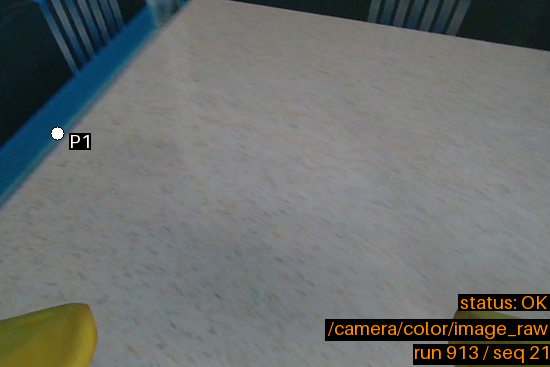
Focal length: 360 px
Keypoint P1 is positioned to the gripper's left.
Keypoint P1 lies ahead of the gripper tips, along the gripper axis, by 0.307 m.
